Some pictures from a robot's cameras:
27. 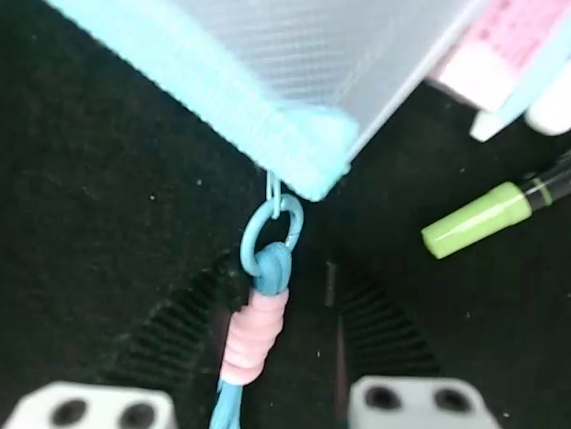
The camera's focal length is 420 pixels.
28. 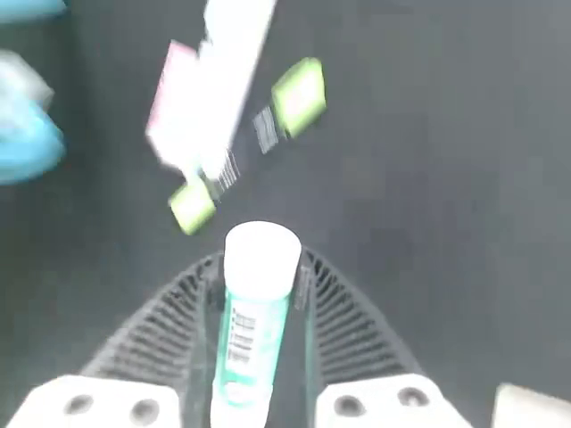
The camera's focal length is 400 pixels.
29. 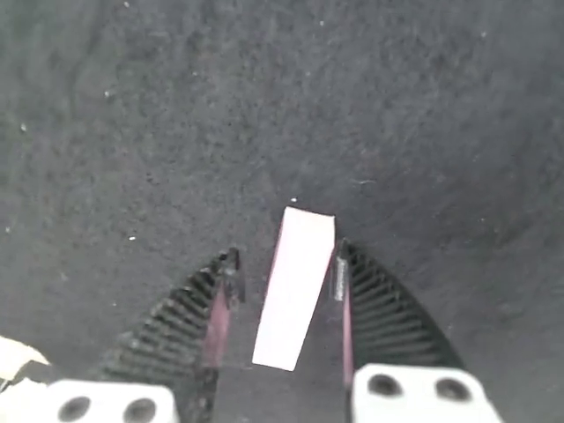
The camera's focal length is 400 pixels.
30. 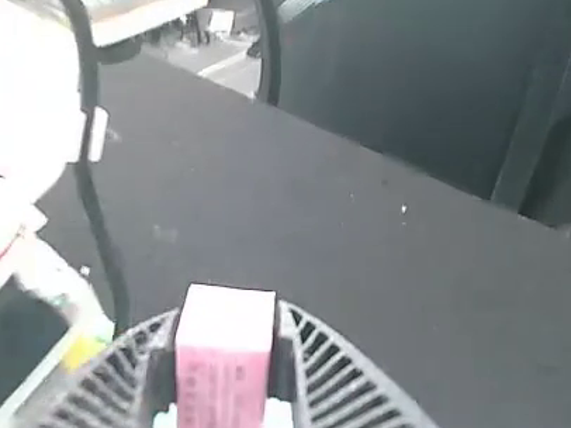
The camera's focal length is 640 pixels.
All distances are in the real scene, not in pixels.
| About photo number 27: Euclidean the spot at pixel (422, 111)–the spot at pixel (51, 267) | 5 in |
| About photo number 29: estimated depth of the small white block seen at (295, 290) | 5 in |
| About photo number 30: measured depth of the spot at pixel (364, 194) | 20 in |
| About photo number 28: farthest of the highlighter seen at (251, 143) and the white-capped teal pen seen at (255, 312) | the highlighter |
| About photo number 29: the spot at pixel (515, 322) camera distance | 6 in |
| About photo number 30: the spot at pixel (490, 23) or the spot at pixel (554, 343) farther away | the spot at pixel (490, 23) |
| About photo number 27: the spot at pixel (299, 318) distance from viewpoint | 5 in |
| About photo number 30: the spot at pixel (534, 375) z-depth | 15 in |
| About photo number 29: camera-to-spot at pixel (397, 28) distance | 4 in |
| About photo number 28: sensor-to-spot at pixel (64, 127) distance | 10 in |
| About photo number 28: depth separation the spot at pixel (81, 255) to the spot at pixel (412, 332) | 2 in |
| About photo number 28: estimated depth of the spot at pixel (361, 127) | 12 in |
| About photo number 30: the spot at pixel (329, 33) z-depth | 30 in |
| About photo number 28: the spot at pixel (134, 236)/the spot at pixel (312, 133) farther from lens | the spot at pixel (312, 133) |
